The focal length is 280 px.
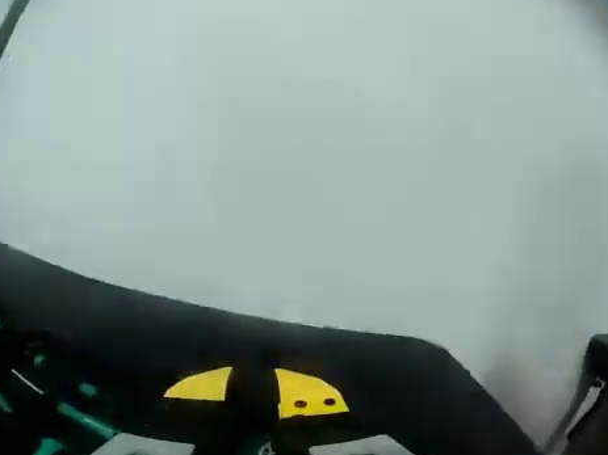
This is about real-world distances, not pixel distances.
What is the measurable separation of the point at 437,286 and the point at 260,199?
30.4 cm

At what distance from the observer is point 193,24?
366 mm

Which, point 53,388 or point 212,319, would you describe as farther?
point 212,319

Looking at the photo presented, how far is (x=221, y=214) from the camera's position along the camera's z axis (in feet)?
1.268

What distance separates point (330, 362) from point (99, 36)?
716 millimetres

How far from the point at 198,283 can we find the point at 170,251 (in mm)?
68

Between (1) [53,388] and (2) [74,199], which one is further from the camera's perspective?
(2) [74,199]

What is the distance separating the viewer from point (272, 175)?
384 mm

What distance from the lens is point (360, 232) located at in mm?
392

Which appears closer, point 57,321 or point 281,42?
point 57,321

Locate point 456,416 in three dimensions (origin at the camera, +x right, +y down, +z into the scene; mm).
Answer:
(149, 165, 182)

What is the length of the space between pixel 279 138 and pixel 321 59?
149 mm

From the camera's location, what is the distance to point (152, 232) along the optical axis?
38.6 centimetres

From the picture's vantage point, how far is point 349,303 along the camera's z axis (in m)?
0.398

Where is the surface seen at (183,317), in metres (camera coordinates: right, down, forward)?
(-0.152, 0.116, 0.317)

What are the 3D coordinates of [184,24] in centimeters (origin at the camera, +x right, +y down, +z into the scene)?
(-19.2, -37.2, 36.5)

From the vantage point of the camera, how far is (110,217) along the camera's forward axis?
0.381m

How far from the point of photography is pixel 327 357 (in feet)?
0.946

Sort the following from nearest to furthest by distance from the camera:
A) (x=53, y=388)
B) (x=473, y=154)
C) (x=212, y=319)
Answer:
(x=53, y=388) → (x=212, y=319) → (x=473, y=154)

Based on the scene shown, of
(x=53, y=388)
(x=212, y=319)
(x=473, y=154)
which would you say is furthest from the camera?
(x=473, y=154)

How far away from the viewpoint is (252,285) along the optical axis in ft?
1.292

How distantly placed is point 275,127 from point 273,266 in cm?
20.0

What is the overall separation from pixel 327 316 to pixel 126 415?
320 mm
